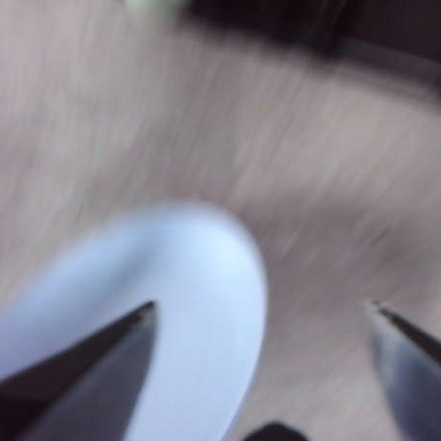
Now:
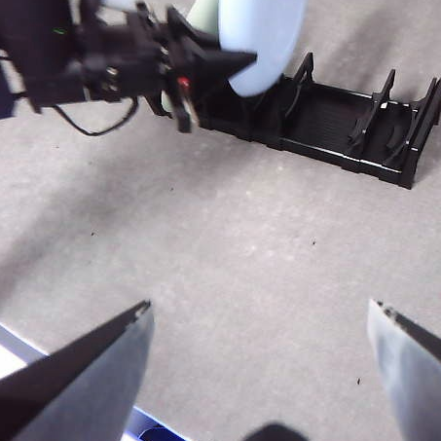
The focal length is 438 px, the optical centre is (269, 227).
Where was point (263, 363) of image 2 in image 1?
[311, 413]
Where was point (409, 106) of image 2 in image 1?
out of view
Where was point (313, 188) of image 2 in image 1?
[382, 139]
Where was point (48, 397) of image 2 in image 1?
on the gripper
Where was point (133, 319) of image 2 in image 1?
on the gripper
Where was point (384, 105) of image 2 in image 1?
out of view
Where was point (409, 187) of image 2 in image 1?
out of view
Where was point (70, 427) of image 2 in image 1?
on the gripper
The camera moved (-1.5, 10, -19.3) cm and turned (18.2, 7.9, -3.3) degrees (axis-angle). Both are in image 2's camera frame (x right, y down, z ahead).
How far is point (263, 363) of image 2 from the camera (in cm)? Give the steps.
Same point in image 1: (311, 413)
Lens distortion: small
Corrected for the turn = (311, 413) rotated by (-18.2, -7.9, 3.3) degrees = (235, 611)
Parallax in y = 611 - 363 = 248 px
Pixels from centre = 611 - 227 = 384 px
Depth = (focal length * move down - pixels from centre * move ahead) / parallax = (438 * 10 - 384 * (-19.3)) / 248 = (4380 - (-7411.2)) / 248 = 11791.2 / 248 = 47.5 cm
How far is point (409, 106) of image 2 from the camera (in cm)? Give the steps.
Same point in image 1: out of view, so can't triangulate
Depth: about 57.1 cm
